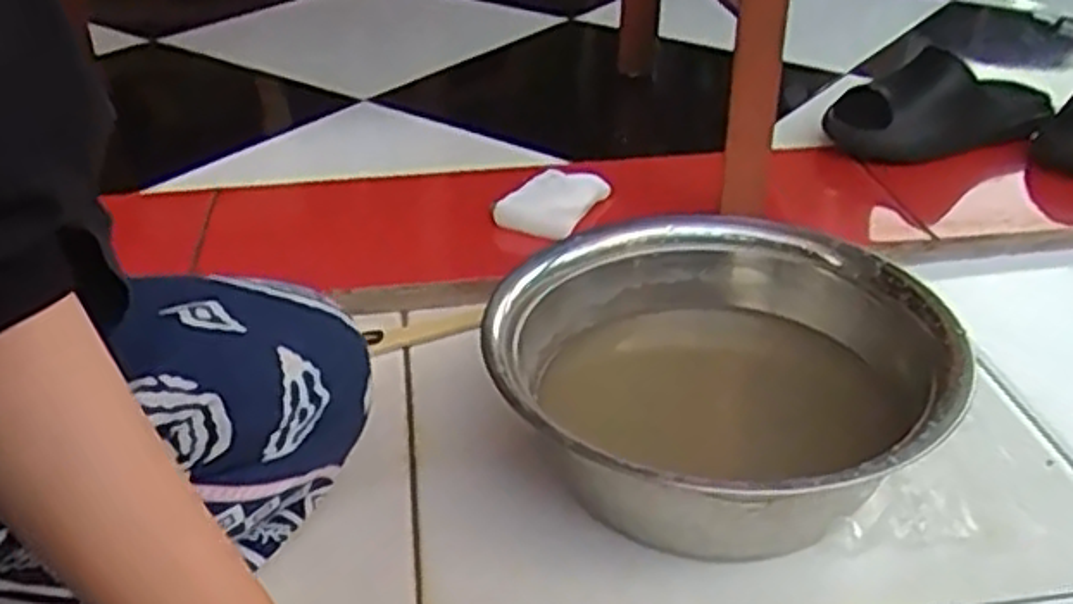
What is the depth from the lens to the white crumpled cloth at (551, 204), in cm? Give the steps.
Edges: (512, 231), (597, 174)
Real size across the line of sight ≈ 8.9 cm
Size in the image = sqrt((597 - 512)^2 + (231 - 174)^2) = 102 px
Focal length ≈ 970 px
Distance = focal length * real size / size in the image = 970 * 8.9 / 102 = 84.6 cm
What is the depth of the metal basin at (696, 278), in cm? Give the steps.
Edges: (485, 367), (975, 367)
Real size across the line of sight ≈ 29.5 cm
Size in the image = 975 - 485 = 490 px
Distance = focal length * real size / size in the image = 970 * 29.5 / 490 = 58.4 cm
